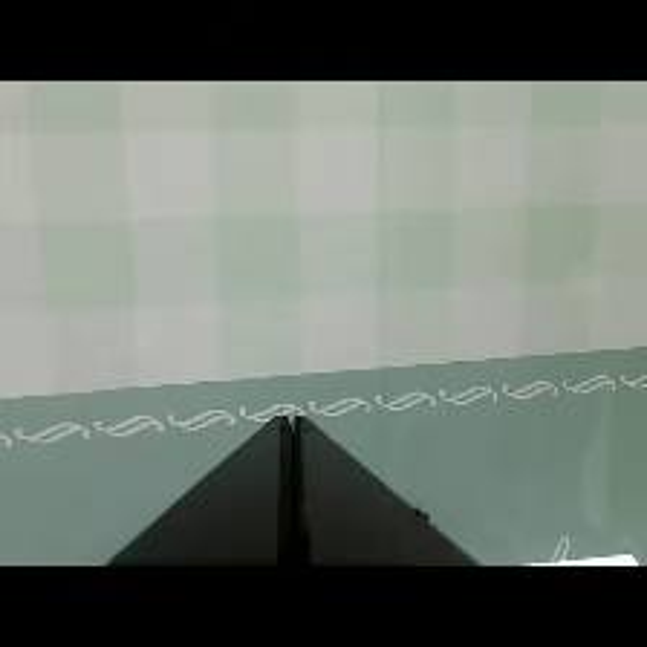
Prompt: Guess how far pixel (x=76, y=469) is from the lens. [centimetres] A rough figure will do. Don't use digits.
Response: thirty-three centimetres

Prompt: What depth would a depth sensor at the camera report for pixel (x=382, y=249) (centimetres)? A rough figure will do. Don't use digits.
Response: thirty-four centimetres

Prompt: Any idea how far pixel (x=134, y=353) is from pixel (x=382, y=249) (centimetres)? A rough figure will do. Don't use digits.
Response: thirteen centimetres

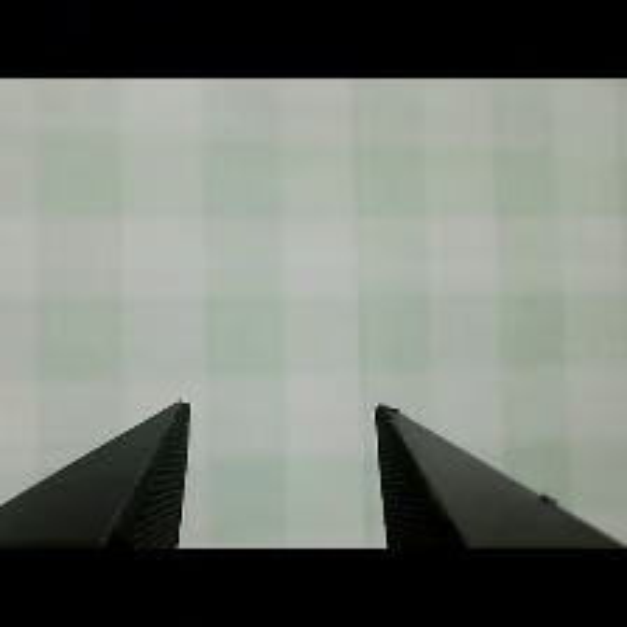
Prompt: Guess how far pixel (x=552, y=454) is from the lens. [centimetres] A rough figure will do. Don't use digits.
Response: thirty-six centimetres

Prompt: What depth would a depth sensor at the camera report for pixel (x=174, y=303) (centimetres)? A rough figure will do. Don't use digits.
Response: thirty-two centimetres

Prompt: Any idea how far pixel (x=239, y=177) is from pixel (x=611, y=202) (centimetres)? A rough figure will do. Don't use digits.
Response: twenty-one centimetres

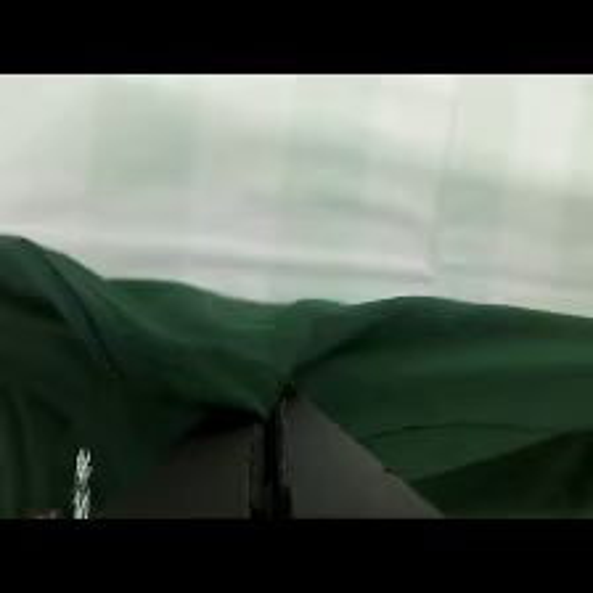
Prompt: Guess how far pixel (x=247, y=141) is from the lens. [centimetres] A rough figure will do. Don't use digits.
Response: twenty-six centimetres

Prompt: What depth would a depth sensor at the camera report for pixel (x=504, y=271) (centimetres)? A rough figure will do. Don't use digits.
Response: thirty-two centimetres

Prompt: Any idea how far pixel (x=345, y=178) is from pixel (x=385, y=168) (centimetres)? A rough figure will do. Don't use digits.
Response: two centimetres

